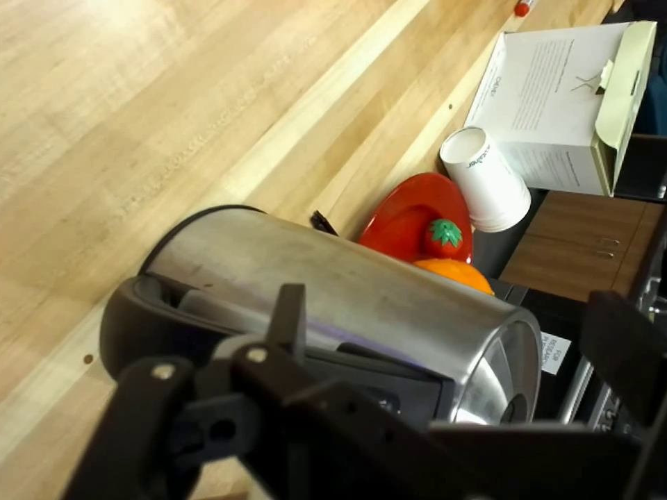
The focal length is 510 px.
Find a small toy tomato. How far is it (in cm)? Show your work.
Pixel: (443, 237)
Opposite edges: (425, 233), (460, 244)
Size in pixels = sqrt((460 - 425)**2 + (244 - 233)**2) = 37 px
Actual size ~ 4.1 cm
Distance from the camera = focal length * actual size / size in pixels = 510 * 4.1 / 37 = 56.5 cm
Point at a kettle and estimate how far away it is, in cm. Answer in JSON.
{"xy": [427, 342], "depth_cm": 22.4}
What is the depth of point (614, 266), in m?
3.399
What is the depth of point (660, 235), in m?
3.429
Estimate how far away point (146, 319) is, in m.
0.205
